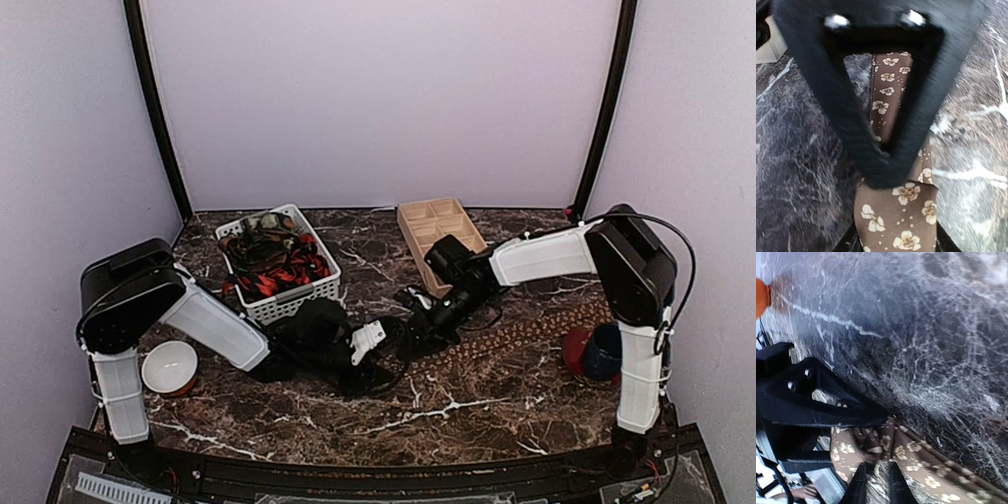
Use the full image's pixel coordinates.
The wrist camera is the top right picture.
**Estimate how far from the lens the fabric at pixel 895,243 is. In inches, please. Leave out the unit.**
2.2

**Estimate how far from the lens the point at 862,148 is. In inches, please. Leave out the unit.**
2.5

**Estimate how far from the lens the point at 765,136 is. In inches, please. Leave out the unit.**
4.9

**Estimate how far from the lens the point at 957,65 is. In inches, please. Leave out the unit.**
2.0

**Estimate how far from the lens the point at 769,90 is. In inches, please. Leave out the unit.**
5.9

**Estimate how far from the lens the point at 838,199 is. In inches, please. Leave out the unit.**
4.1

